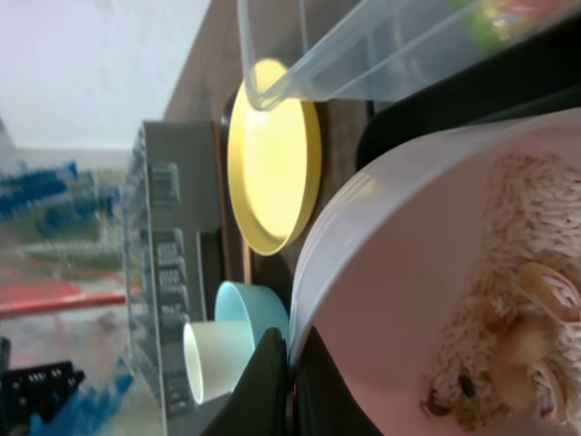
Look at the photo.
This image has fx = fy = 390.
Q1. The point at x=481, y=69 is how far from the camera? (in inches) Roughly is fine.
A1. 6 inches

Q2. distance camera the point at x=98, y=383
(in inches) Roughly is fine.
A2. 41 inches

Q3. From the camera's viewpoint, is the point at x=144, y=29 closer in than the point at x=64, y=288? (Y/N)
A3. Y

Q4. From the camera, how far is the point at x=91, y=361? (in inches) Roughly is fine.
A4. 41 inches

